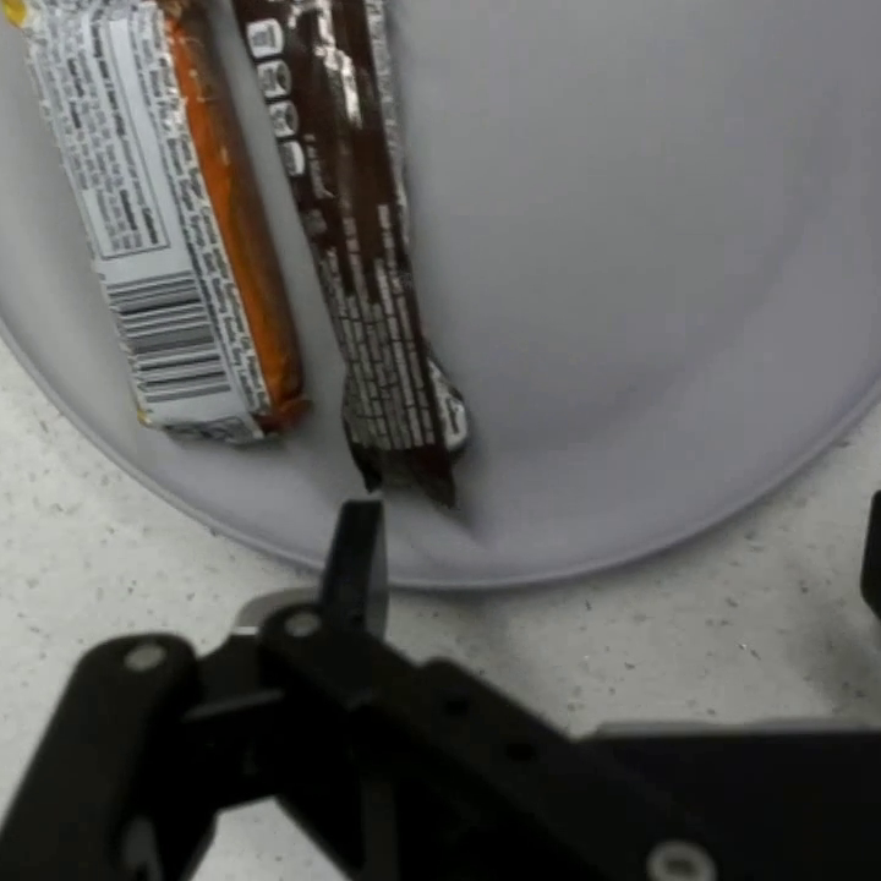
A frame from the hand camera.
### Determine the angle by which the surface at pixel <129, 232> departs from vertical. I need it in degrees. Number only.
84

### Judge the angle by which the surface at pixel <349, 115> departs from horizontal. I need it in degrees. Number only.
14

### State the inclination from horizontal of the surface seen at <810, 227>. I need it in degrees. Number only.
3

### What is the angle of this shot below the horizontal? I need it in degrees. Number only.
69

